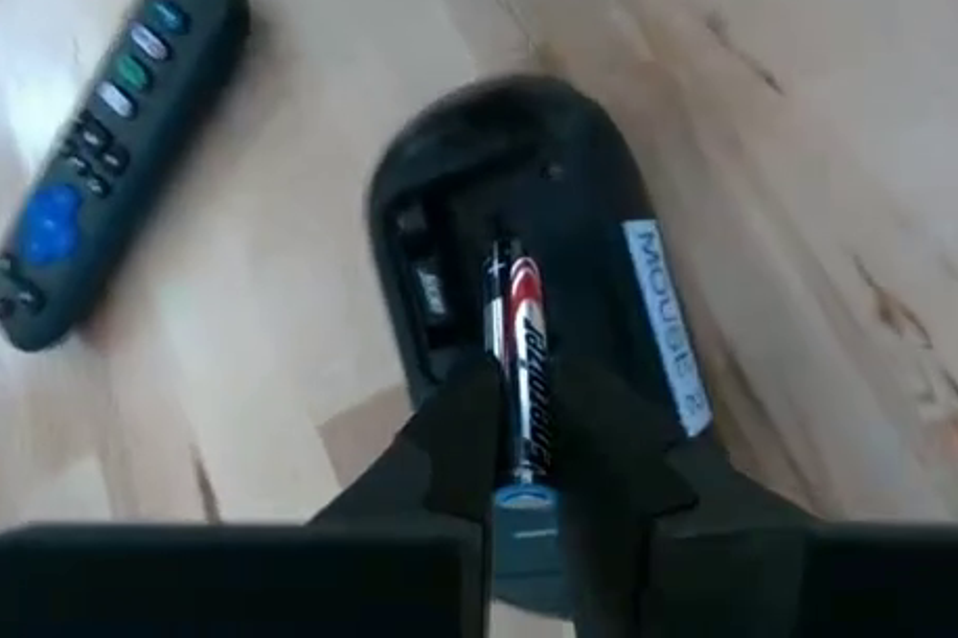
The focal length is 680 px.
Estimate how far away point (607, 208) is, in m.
0.13
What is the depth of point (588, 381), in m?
0.09
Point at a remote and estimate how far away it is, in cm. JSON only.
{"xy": [166, 65], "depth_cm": 19.7}
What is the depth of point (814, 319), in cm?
13.7
